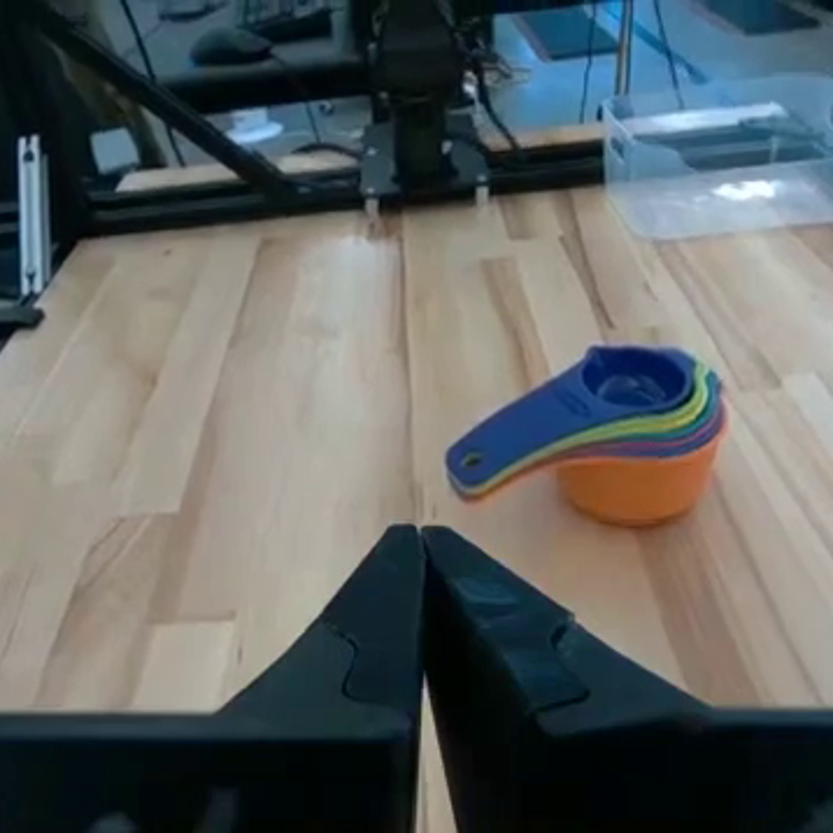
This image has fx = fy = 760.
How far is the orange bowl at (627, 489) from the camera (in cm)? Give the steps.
Actual span ≈ 7.0 cm
Edges: (571, 503), (710, 467)
Apparent span = √((710 − 571)² + (503 − 467)²) = 144 px
Distance = focal length × actual span / apparent span = 760 × 7.0 / 144 = 36.9 cm
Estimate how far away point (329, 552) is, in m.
0.405
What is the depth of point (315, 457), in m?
0.467
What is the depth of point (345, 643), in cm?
6.9
